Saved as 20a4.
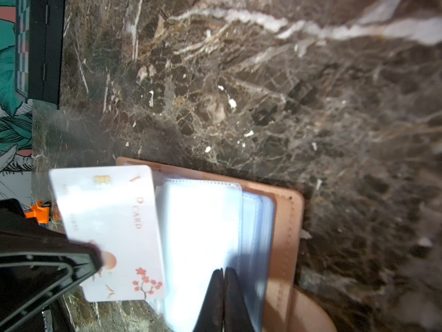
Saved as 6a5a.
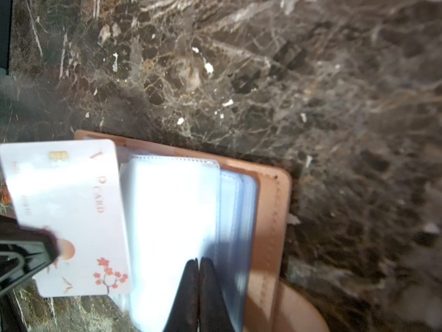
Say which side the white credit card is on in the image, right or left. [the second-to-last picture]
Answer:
left
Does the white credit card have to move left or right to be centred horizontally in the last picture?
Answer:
right
